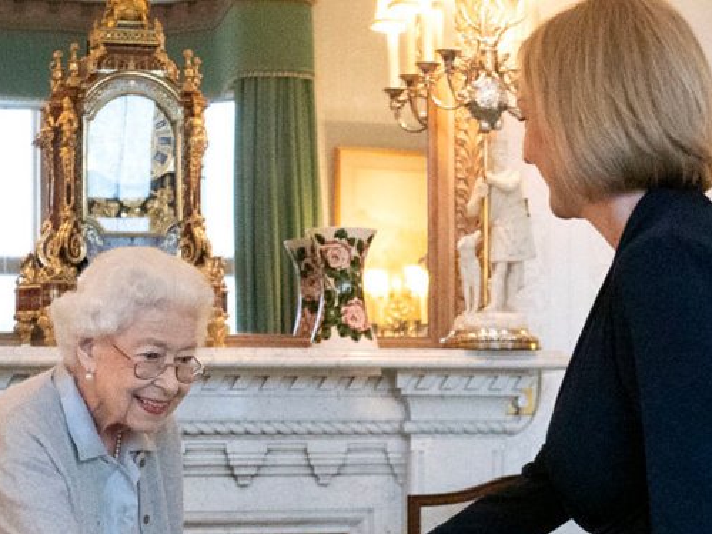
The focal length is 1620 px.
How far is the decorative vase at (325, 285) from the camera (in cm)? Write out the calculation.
Endpoints: (329, 226), (329, 343)
Actual size ≈ 30.8 cm
Size in the image = 343 − 226 = 117 px
Distance = focal length × actual size / size in the image = 1620 × 30.8 / 117 = 426.5 cm
